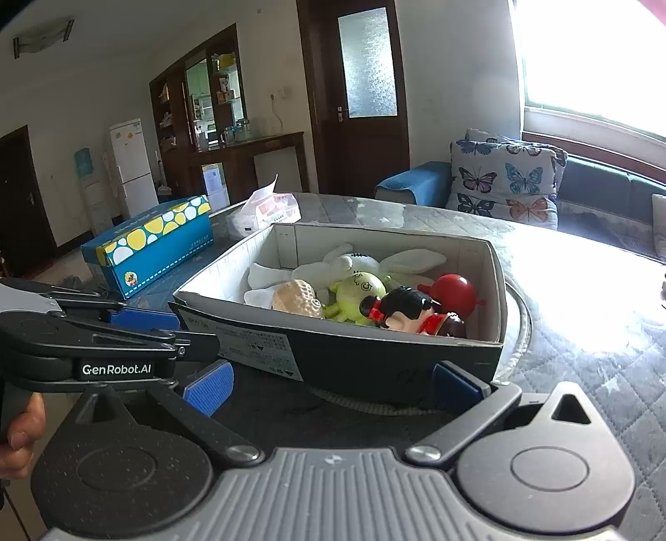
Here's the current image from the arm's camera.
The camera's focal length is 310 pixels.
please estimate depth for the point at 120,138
about 3.02 m
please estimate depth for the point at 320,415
about 0.23 m
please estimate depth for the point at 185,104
about 3.35 m
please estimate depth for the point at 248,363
about 0.26 m
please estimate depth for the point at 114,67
about 2.69 m
